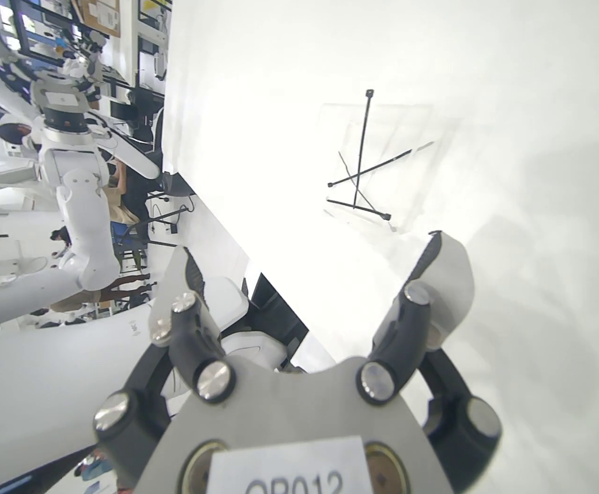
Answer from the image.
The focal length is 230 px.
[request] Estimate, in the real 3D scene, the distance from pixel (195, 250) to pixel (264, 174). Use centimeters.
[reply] About 251.5 centimetres
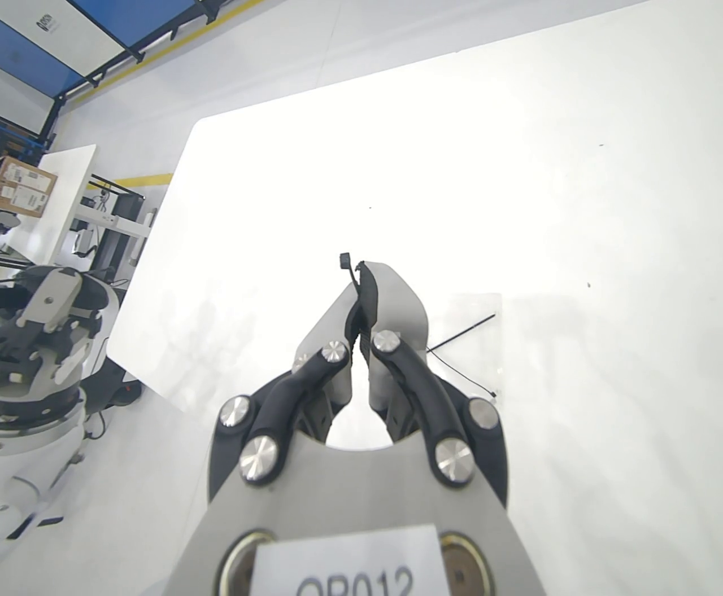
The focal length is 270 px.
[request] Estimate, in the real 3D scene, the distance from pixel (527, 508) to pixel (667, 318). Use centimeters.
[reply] About 18.3 centimetres
